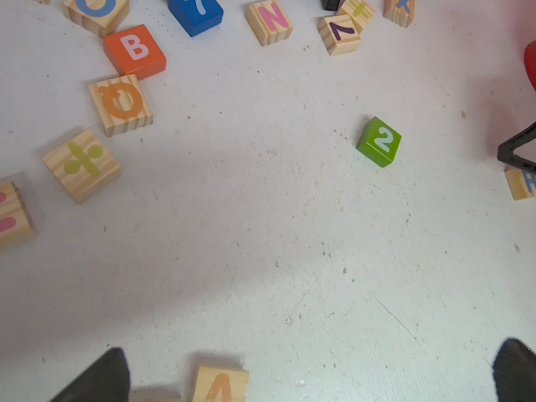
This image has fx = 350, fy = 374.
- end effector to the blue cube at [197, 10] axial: 22.5 centimeters
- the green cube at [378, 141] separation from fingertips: 22.4 centimeters
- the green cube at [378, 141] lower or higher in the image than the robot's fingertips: higher
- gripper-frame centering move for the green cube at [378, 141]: right: 6.9 centimeters and down: 2.6 centimeters
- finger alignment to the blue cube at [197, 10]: left: 7.5 centimeters and up: 6.9 centimeters
